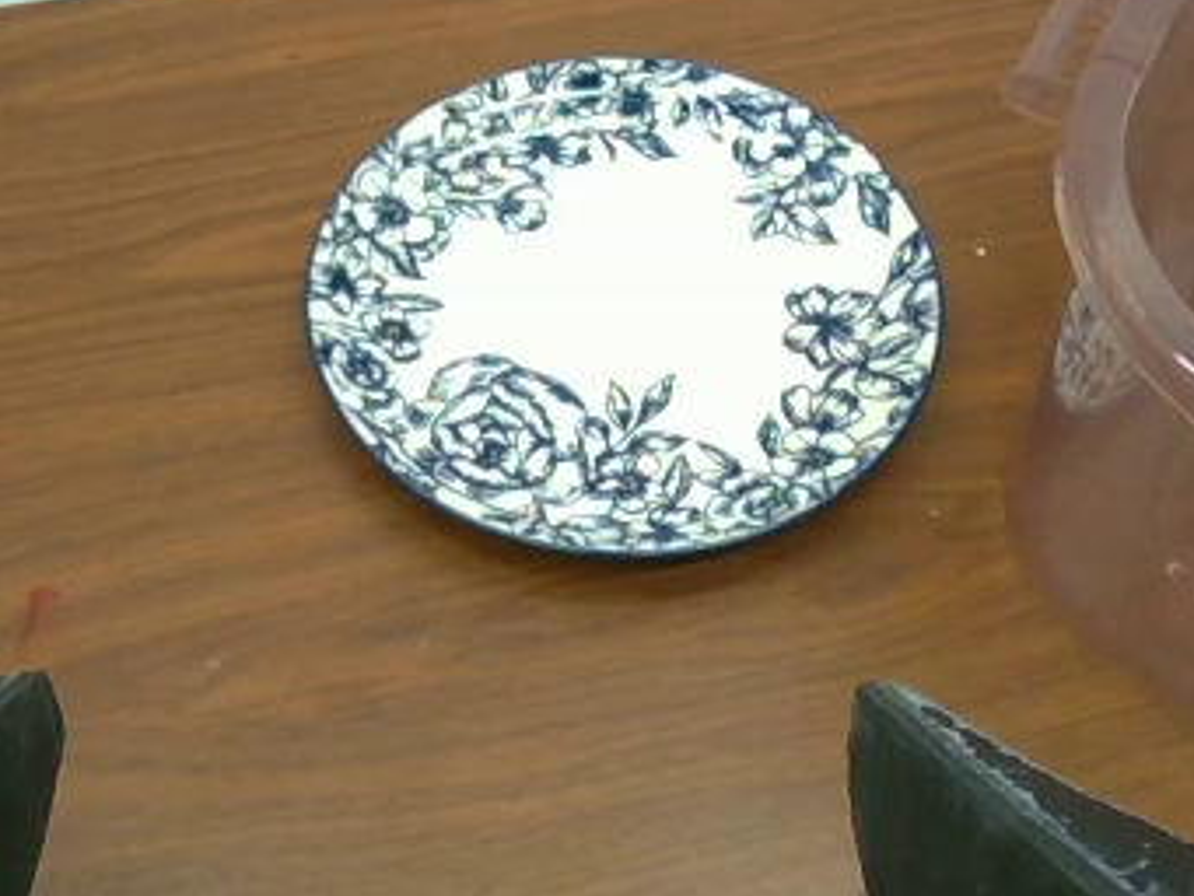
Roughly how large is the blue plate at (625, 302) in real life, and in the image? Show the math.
Actual size ≈ 21.4 cm
Opposite edges: (306, 308), (940, 308)
Size in the image = 940 - 306 = 634 px
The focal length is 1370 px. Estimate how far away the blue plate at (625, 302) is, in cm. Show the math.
Depth = focal length · actual size / size in the image = 1370 · 21.4 / 634 = 46.2 cm
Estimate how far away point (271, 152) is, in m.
0.532
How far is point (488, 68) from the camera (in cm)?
55.3
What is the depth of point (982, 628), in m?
0.424
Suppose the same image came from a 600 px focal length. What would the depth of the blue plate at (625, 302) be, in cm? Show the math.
Depth = focal length · actual size / size in the image = 600 · 21.4 / 634 = 20.3 cm
